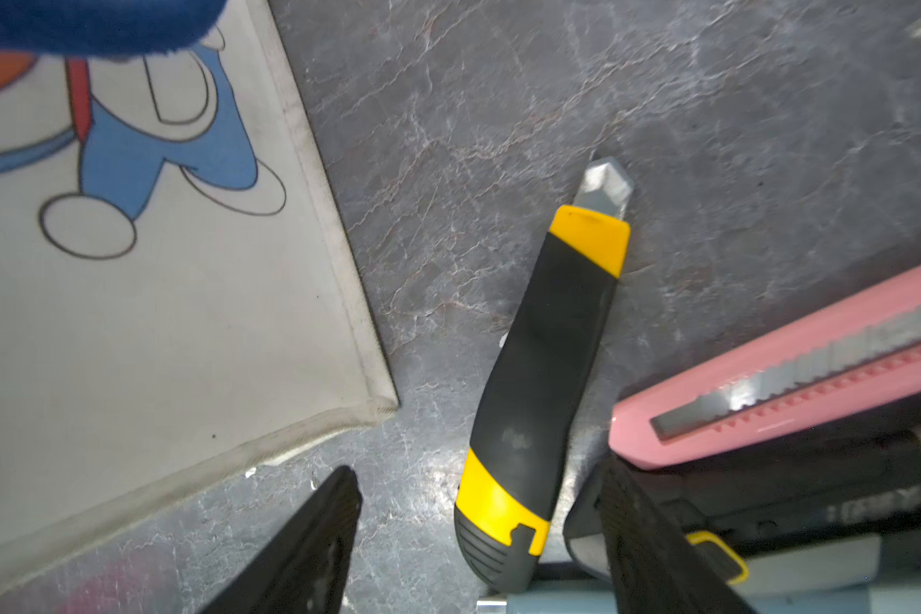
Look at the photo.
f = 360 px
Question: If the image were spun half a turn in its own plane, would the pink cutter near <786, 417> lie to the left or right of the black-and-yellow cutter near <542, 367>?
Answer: left

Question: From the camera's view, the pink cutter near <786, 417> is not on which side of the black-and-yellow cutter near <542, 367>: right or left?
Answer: left

